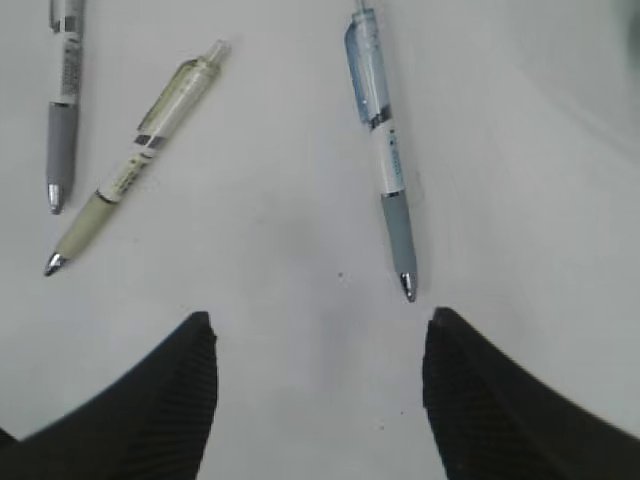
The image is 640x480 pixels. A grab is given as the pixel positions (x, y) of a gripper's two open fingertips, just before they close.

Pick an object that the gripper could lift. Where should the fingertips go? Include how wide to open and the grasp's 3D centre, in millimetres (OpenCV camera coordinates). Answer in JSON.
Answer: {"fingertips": [[101, 148], [157, 193]], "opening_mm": 36, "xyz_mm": [-98, -25, 250]}

